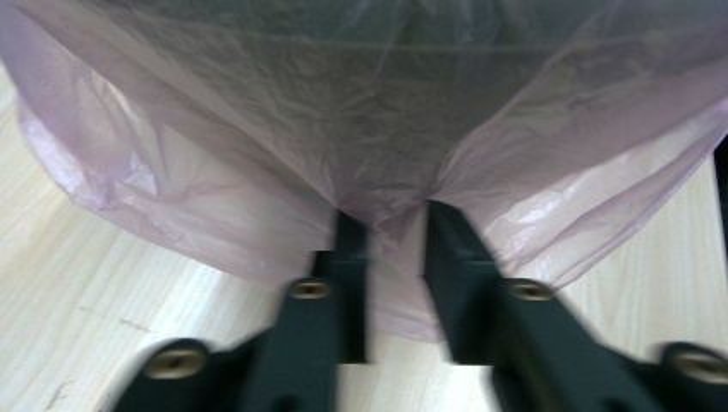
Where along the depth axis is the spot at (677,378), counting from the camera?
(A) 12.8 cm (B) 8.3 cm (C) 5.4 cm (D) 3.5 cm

C

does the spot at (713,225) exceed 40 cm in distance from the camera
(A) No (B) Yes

A

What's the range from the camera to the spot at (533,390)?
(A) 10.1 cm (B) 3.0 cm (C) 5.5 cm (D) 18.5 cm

C

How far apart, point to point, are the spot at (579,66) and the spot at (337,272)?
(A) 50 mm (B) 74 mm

B

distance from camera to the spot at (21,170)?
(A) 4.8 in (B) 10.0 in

B

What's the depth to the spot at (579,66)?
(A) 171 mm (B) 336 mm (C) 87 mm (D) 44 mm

C

